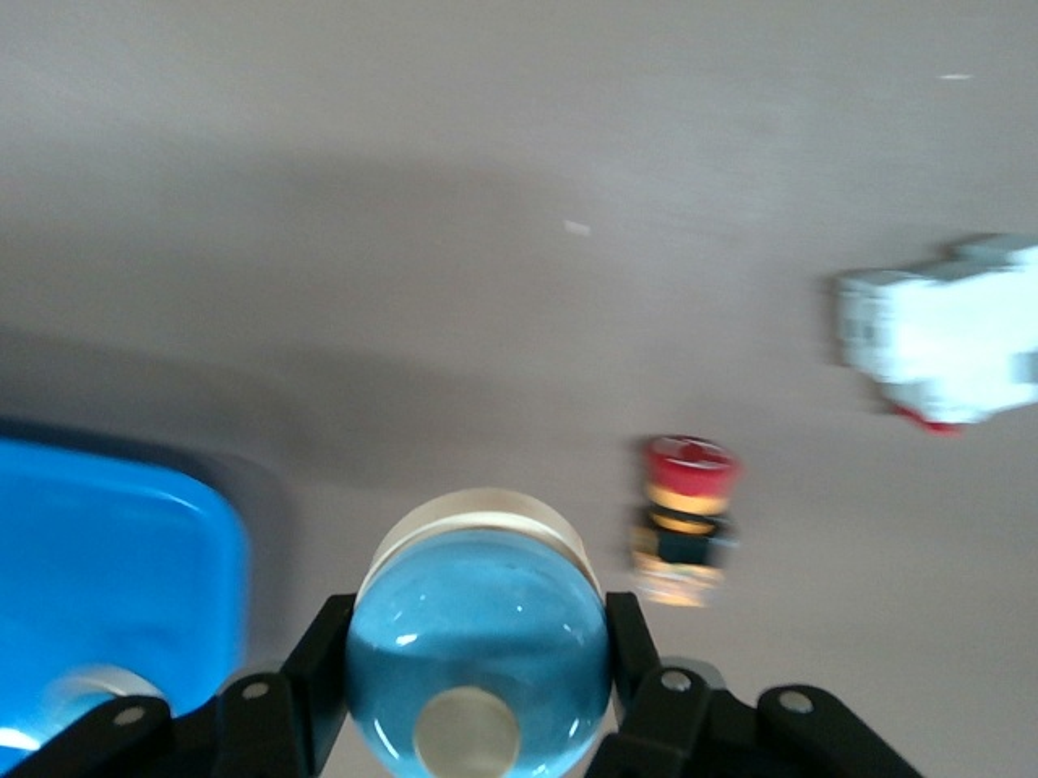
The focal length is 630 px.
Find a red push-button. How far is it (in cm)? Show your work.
Location: (690, 519)
Endpoints: (674, 604), (694, 438)
Size in pixels = √((694 - 674)² + (604 - 438)²) = 167 px
Actual size ≈ 8.2 cm
Distance from the camera = focal length · actual size / size in pixels = 630 · 8.2 / 167 = 30.9 cm
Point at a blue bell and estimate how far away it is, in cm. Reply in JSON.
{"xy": [479, 650], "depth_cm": 11.9}
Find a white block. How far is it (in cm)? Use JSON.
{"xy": [941, 344], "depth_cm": 25.8}
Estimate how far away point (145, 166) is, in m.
0.275
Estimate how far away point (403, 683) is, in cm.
12.0
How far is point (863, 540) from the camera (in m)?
0.324
